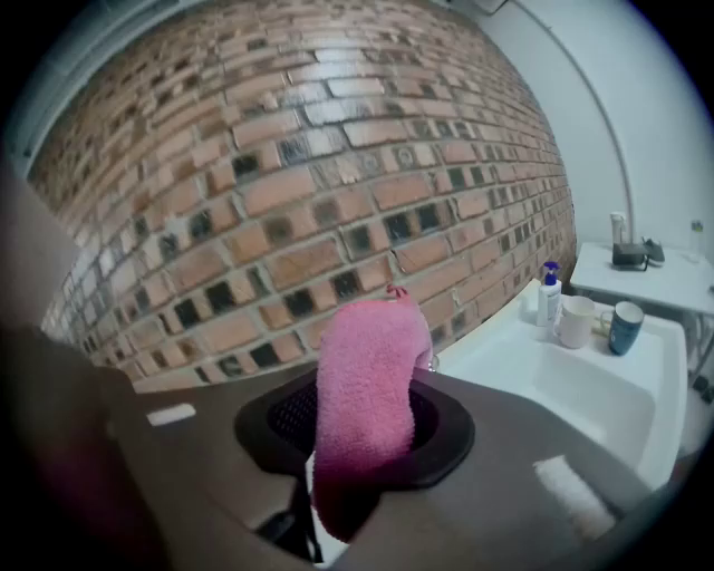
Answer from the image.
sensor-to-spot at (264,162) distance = 0.205 m
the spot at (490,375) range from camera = 0.274 m
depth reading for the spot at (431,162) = 0.269 m
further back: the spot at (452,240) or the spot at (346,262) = the spot at (452,240)
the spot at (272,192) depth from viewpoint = 0.217 m
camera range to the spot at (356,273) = 0.268 m
